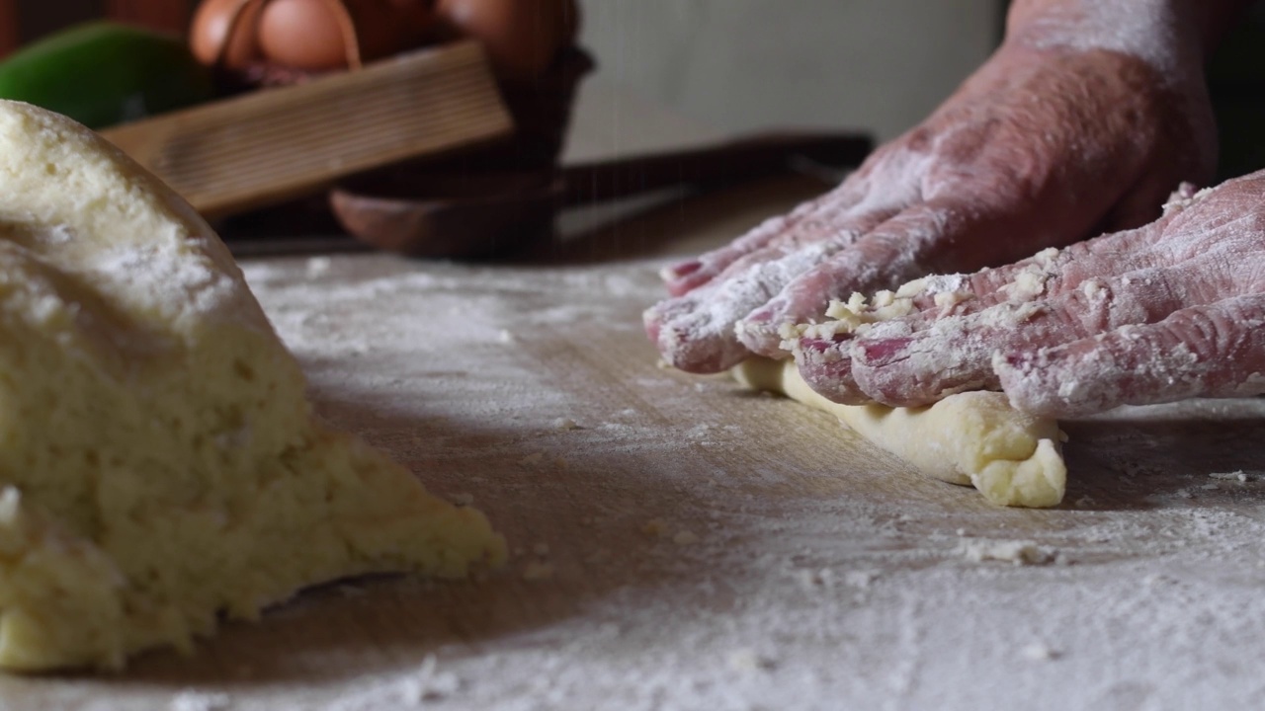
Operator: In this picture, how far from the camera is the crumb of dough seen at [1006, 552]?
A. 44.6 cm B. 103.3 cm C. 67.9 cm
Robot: A
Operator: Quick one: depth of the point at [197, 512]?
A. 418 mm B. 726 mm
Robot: A
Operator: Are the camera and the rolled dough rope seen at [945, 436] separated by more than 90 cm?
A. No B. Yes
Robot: A
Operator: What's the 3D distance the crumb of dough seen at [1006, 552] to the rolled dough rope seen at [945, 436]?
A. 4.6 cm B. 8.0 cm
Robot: A
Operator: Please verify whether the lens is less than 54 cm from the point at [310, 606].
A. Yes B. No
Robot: A
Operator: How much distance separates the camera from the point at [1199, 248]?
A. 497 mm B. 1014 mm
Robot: A
